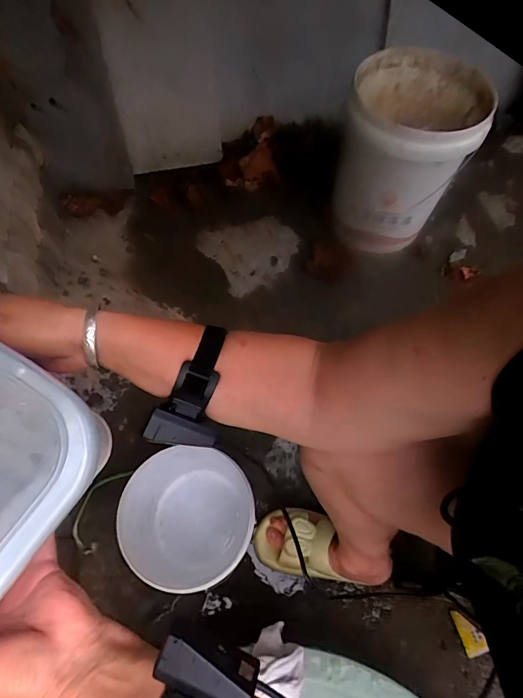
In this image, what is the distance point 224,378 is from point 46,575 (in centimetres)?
21.9

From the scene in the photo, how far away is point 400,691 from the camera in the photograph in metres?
0.529

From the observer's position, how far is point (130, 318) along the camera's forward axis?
1.176 ft

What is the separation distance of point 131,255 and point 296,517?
30.54 inches

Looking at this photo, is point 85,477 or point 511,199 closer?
point 85,477

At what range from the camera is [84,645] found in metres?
0.287

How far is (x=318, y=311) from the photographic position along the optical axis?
102.2 cm

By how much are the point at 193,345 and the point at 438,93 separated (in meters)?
0.856

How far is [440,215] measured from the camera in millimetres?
1065

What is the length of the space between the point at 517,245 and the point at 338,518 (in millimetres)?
910

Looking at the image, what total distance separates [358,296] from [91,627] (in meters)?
0.883

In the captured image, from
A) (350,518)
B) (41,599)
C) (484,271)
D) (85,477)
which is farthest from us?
(484,271)

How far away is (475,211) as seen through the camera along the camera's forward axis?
1.058 m

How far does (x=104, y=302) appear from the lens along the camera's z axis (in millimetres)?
996

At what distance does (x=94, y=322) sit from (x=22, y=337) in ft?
0.184

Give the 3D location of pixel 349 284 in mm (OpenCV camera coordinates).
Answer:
(227, -167, 999)

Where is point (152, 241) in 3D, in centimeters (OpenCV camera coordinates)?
(-29.6, -29.2, 104.7)

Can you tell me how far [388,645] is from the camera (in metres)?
0.696

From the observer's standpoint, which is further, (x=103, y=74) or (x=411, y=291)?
(x=411, y=291)

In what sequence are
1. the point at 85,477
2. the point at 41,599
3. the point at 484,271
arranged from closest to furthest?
the point at 85,477 < the point at 41,599 < the point at 484,271

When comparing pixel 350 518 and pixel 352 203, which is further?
pixel 352 203

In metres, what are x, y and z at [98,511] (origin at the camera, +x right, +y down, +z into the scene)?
(-0.331, 0.330, 0.785)

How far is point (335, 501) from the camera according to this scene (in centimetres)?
47.0
